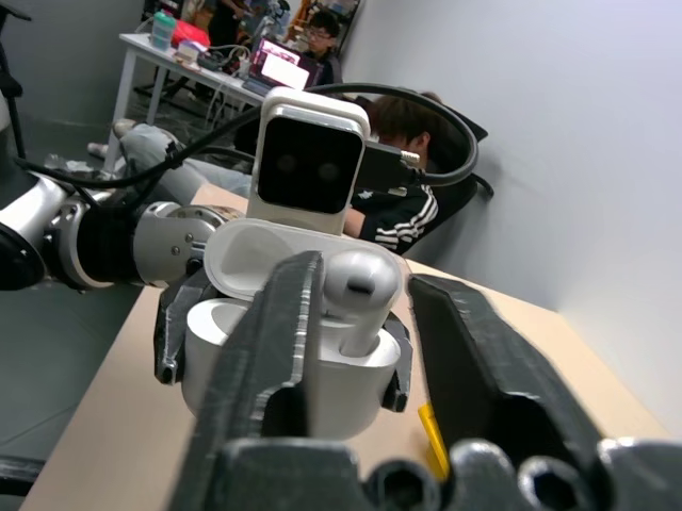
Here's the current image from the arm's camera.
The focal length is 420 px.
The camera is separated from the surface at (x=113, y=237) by 272 mm.
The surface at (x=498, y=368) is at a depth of 63 mm.
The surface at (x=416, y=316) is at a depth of 92 mm.
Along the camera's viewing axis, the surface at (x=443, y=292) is 81 mm out.
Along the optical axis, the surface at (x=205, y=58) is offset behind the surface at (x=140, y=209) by 1356 mm.
